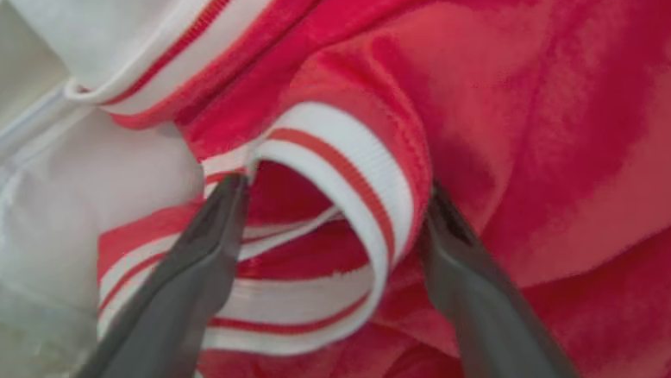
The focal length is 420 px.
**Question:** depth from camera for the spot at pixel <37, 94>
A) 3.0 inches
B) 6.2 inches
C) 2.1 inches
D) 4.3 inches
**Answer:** D

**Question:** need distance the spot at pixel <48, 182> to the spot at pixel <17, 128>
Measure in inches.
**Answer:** 0.7 inches

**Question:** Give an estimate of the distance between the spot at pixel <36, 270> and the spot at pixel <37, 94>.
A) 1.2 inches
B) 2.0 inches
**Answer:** B

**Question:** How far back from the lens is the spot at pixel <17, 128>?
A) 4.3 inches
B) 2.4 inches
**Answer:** A

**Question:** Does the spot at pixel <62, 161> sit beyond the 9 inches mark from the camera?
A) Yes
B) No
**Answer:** B

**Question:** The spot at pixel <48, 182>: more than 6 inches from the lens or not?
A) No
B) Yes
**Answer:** A

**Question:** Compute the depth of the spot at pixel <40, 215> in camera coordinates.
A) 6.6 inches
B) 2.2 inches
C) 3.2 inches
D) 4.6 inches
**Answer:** D

